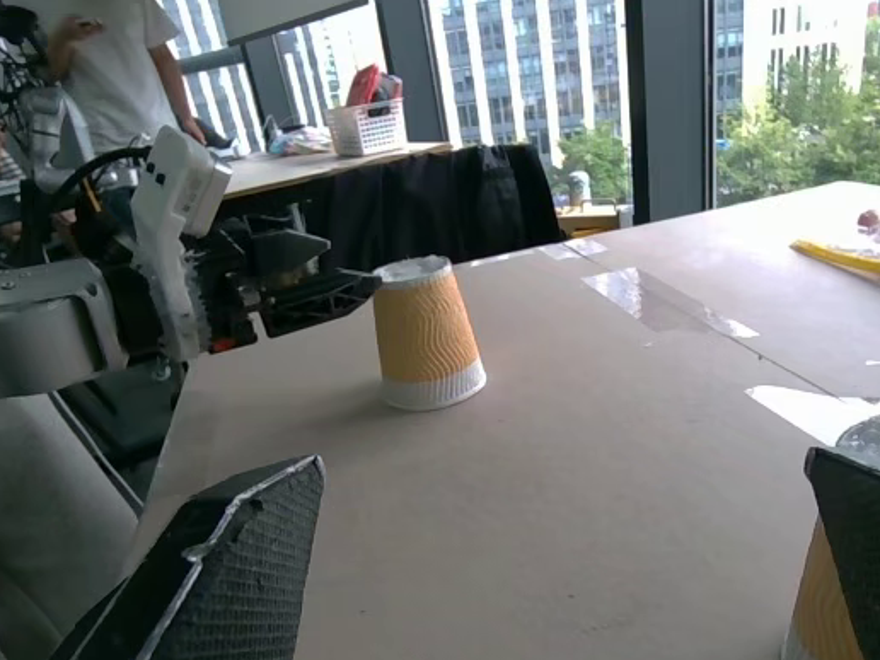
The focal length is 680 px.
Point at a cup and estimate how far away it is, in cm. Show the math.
Pixel: (430, 360)
Opposite edges: (378, 340), (471, 327)
Size in pixels = sqrt((471 - 378)^2 + (340 - 327)^2) = 94 px
True size: about 6.0 cm
Depth = focal length * true size / size in pixels = 680 * 6.0 / 94 = 43.4 cm
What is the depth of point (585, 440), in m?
0.39
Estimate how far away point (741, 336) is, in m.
0.47
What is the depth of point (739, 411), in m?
0.39
